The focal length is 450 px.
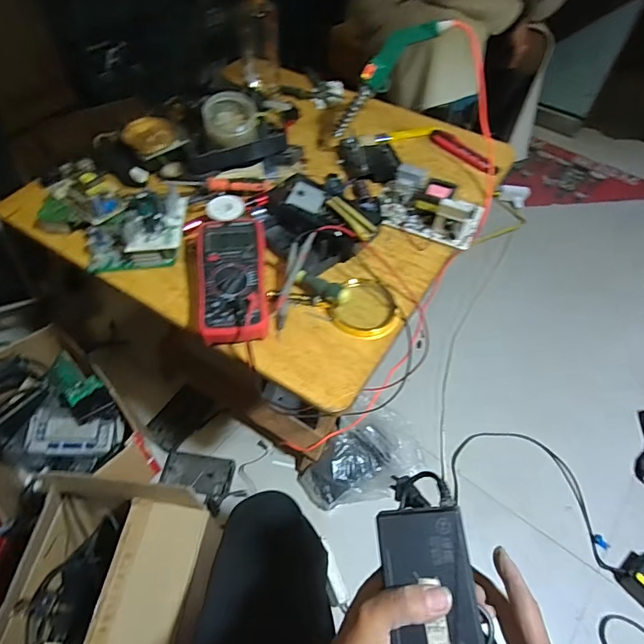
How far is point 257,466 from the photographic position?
3.317ft

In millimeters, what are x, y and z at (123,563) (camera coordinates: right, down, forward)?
(-282, 343, 633)

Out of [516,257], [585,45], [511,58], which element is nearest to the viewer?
[511,58]

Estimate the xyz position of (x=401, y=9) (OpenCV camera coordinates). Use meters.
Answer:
(0.208, -0.816, 1.166)

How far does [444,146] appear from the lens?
812mm

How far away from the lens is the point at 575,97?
5.813 ft

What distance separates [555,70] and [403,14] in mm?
1041

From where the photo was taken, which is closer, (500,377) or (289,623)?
(289,623)

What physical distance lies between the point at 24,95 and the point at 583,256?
64.61 inches

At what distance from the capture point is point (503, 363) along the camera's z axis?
122.0cm

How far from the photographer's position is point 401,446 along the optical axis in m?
0.931

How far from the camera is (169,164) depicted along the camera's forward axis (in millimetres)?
744

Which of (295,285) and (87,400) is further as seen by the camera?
(87,400)

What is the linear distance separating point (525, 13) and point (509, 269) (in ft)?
2.143

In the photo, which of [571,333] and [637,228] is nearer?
[571,333]

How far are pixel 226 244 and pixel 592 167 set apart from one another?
164.1 cm

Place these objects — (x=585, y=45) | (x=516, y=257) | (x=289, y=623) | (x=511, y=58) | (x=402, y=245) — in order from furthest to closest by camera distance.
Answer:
(x=585, y=45)
(x=516, y=257)
(x=511, y=58)
(x=402, y=245)
(x=289, y=623)

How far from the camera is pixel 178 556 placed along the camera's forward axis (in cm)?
65.9

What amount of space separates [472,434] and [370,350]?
2.105ft

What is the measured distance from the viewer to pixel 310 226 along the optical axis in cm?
64.6

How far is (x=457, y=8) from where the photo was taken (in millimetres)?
1088

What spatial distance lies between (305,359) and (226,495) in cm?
55.5

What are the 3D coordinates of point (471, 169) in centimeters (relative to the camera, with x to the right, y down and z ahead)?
(26.2, -26.7, 78.0)
